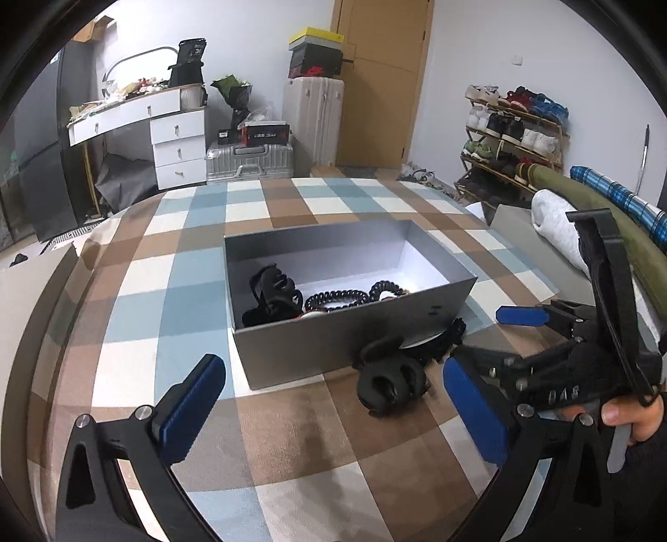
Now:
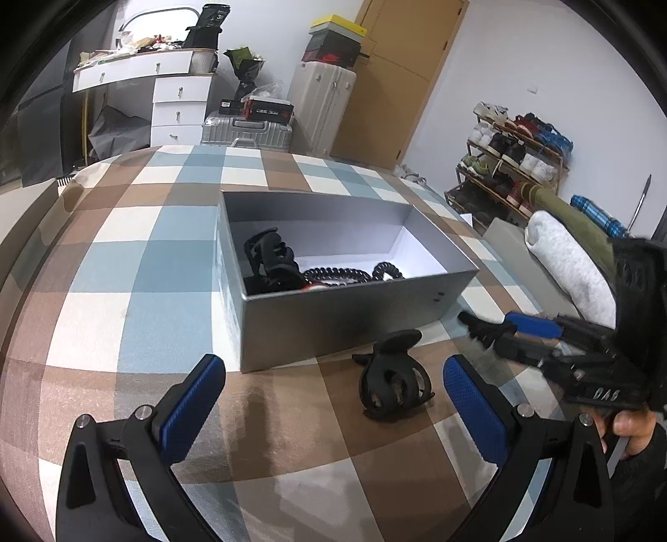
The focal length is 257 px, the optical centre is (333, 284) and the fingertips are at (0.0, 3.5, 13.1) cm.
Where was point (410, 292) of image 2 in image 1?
[406, 308]
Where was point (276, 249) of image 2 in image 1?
[277, 282]
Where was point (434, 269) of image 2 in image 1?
[437, 279]
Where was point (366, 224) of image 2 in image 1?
[368, 245]
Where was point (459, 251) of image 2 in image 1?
[457, 261]
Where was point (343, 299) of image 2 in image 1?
[338, 322]
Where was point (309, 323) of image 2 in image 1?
[309, 346]
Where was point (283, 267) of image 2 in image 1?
[279, 299]
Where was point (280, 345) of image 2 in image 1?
[284, 365]
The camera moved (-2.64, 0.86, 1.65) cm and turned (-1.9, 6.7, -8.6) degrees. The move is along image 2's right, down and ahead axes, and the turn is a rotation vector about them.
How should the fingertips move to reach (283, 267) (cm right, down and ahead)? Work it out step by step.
In image 1: (279, 299)
Lens distortion: small
Corrected for the turn = (279, 299) rotated by (1.9, -6.7, 8.6) degrees = (246, 280)
Shift in x = 246 - 283 = -37 px
Pixels from centre = 246 - 333 = -87 px
Depth = (focal length * move right - pixels from centre * move ahead) / shift = (257 * (-2.64) - (-87) * 1.65) / (-37) = (-678.48 - (-143.55)) / (-37) = -534.93 / (-37) = 14.5 cm
Right of the camera = (x - centre x) * depth / focal length = (283 - 333) * 14.5 / 257 = -2.8 cm
Down from the camera = (y - centre y) * depth / focal length = (267 - 284) * 14.5 / 257 = -1.0 cm
From the fingertips = (right, down, depth) - fingertips = (-2.8, -1.0, 14.5) - (0.0, 3.5, 13.1) = (-2.8, -4.5, 1.4) cm
Between the fingers? no
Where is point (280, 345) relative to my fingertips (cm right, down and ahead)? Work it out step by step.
In image 1: (284, 365)
Lens distortion: small
Corrected for the turn = (284, 365) rotated by (1.9, -6.7, 8.6) degrees = (241, 348)
Shift in x = 241 - 280 = -39 px
Pixels from centre = 241 - 333 = -92 px
Depth = (focal length * move right - pixels from centre * move ahead) / shift = (257 * (-2.64) - (-92) * 1.65) / (-39) = (-678.48 - (-151.8)) / (-39) = -526.68 / (-39) = 13.5 cm
Right of the camera: about -2.9 cm
Down from the camera: about 3.3 cm
From the fingertips = (right, down, depth) - fingertips = (-2.9, 3.3, 13.5) - (0.0, 3.5, 13.1) = (-2.9, -0.2, 0.4) cm
Between the fingers? maybe
